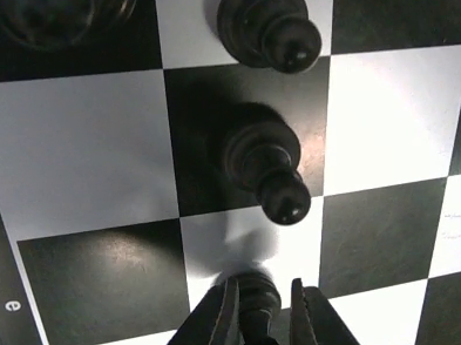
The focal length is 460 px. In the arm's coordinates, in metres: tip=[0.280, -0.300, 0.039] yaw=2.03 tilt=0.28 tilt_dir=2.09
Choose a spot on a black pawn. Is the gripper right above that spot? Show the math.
Black pawn: pixel (259, 302)
Where the gripper would land: (266, 308)
Gap right in the image ≈ 0.000 m
Gap up in the image ≈ -0.002 m
Image right, in the arm's axes = (cos(yaw), sin(yaw)) = (cos(2.03), sin(2.03)) = (-0.443, 0.896)
Image up, in the arm's axes = (-sin(yaw), cos(yaw)) = (-0.896, -0.443)
Move = gap right × image right + gap up × image up = 0.000 × (-0.443, 0.896) + (-0.002) × (-0.896, -0.443) = (0.002, 0.001) m
Goal = tip + move = (0.280, -0.300) + (0.002, 0.001) = (0.282, -0.299) m
Length of the move = √(0.002² + 0.001²) = 0.002 m
Lined up (within 0.02 m)? 0.002 < 0.02, so yes
